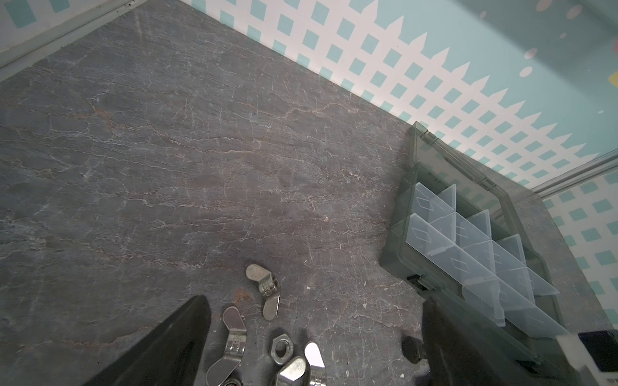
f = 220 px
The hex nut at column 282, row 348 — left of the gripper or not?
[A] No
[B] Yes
[B] Yes

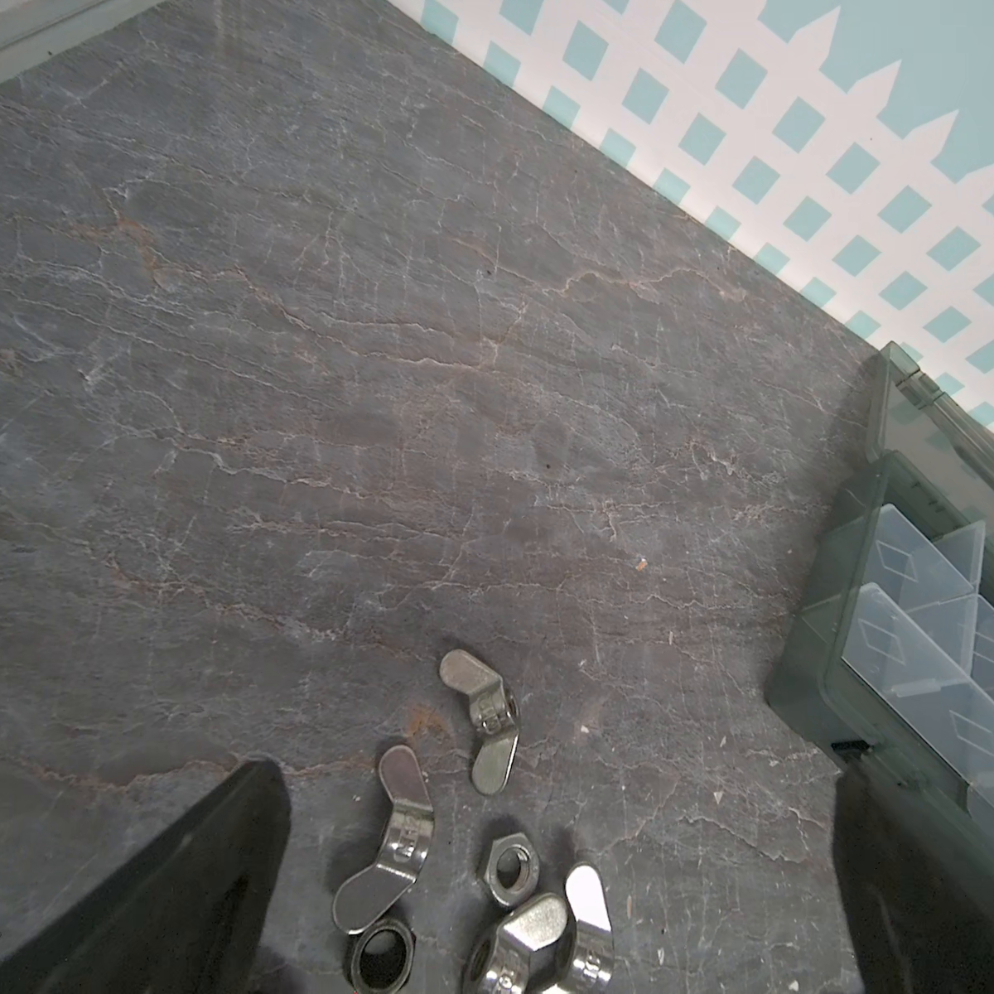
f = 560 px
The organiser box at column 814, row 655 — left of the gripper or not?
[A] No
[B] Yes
[A] No

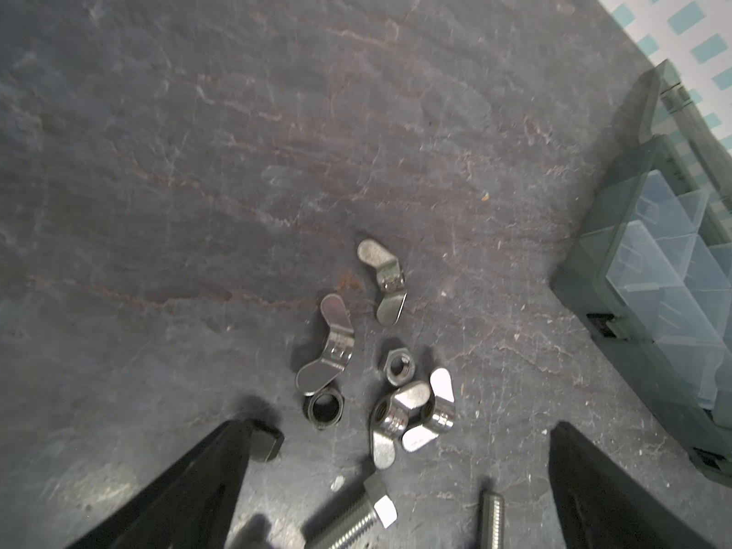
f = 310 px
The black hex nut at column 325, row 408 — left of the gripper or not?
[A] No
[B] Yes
[B] Yes

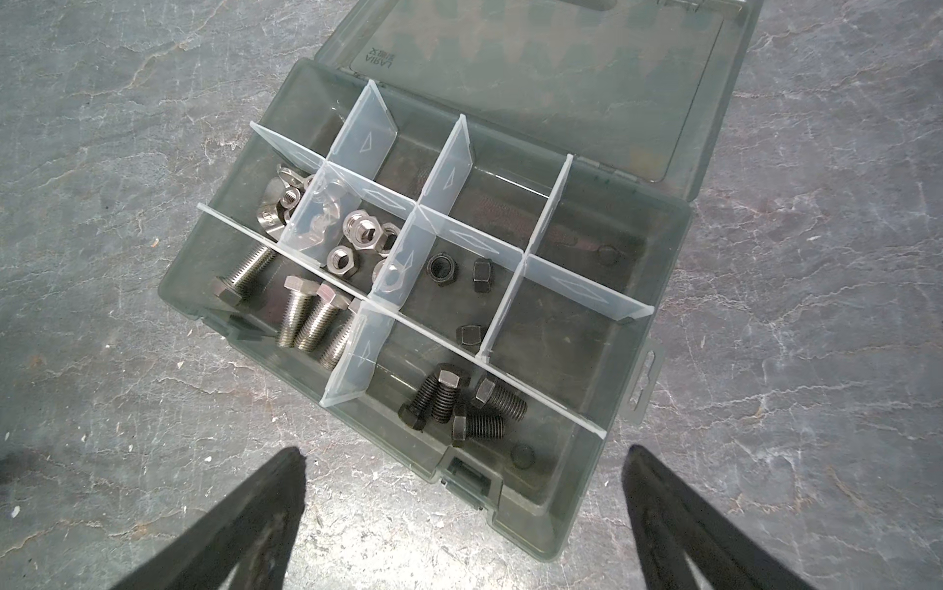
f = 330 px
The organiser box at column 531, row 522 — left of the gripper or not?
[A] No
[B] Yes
[A] No

